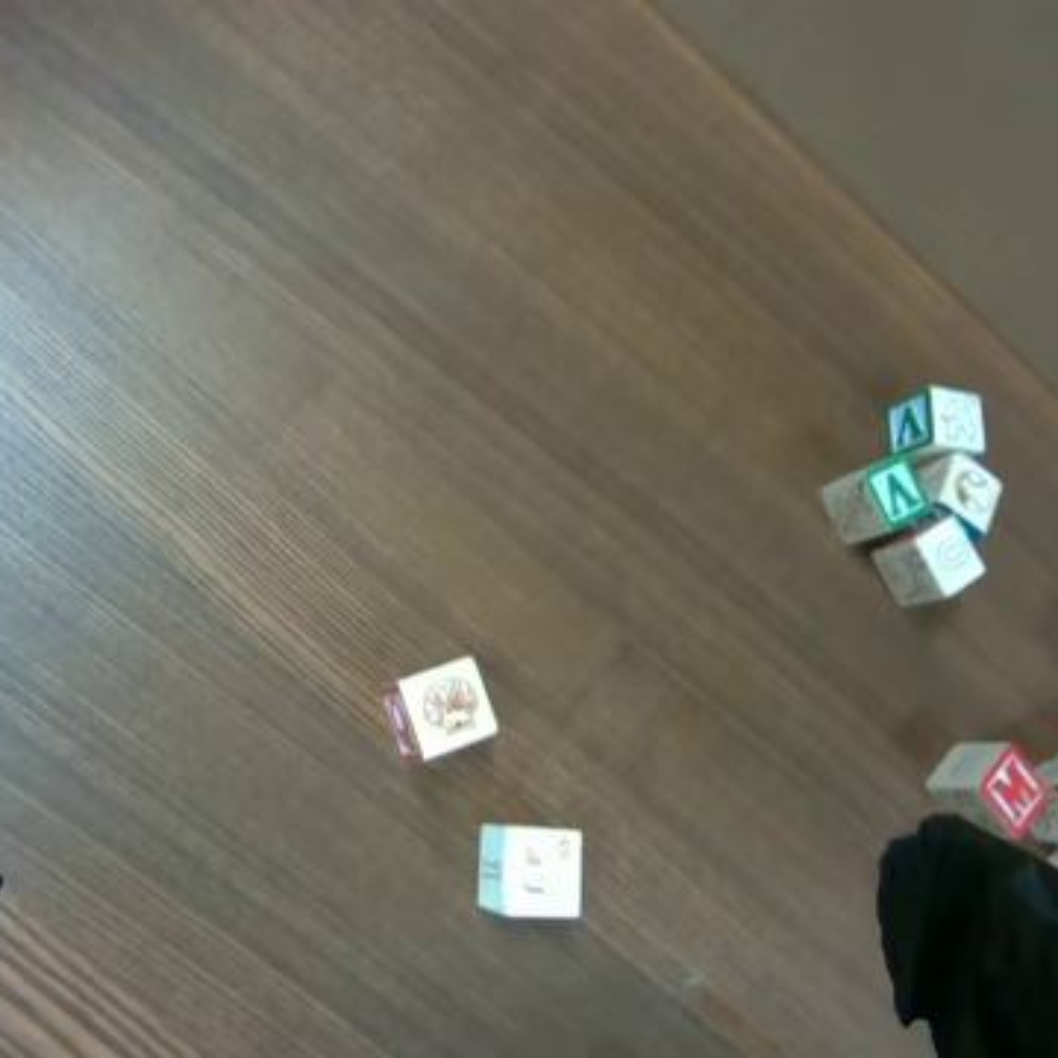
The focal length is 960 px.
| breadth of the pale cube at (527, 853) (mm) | 36 |
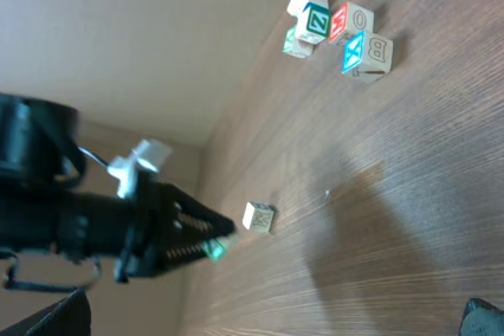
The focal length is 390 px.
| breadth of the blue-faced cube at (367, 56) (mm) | 43 |
